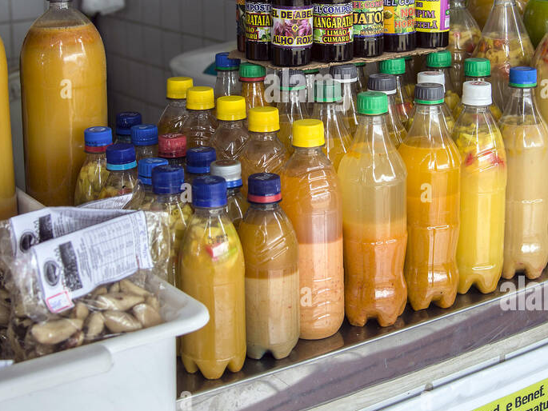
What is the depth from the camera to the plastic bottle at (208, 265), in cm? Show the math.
Edge pixels: (210, 175), (213, 380)
Physical span across the view ≈ 26.1 cm
Span in the image = √((213 − 210)² + (380 − 175)²) = 205 px
Focal length ≈ 920 px
Distance from the camera = focal length × physical span / span in the image = 920 × 26.1 / 205 = 117.1 cm
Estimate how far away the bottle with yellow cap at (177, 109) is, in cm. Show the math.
Edge pixels: (181, 76), (169, 133)
Physical span across the view ≈ 9.3 cm
Span in the image = √((181 − 169)² + (133 − 76)²) = 58 px
Distance from the camera = focal length × physical span / span in the image = 920 × 9.3 / 58 = 147.5 cm
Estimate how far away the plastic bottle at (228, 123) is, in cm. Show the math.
Edge pixels: (230, 95), (229, 159)
Physical span across the view ≈ 9.6 cm
Span in the image = √((230 − 229)² + (159 − 95)²) = 64 px
Distance from the camera = focal length × physical span / span in the image = 920 × 9.6 / 64 = 138.0 cm
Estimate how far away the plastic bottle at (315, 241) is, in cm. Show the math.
Edge pixels: (297, 120), (329, 337)
Physical span across the view ≈ 30.3 cm
Span in the image = √((329 − 297)² + (337 − 120)²) = 219 px
Distance from the camera = focal length × physical span / span in the image = 920 × 30.3 / 219 = 127.3 cm
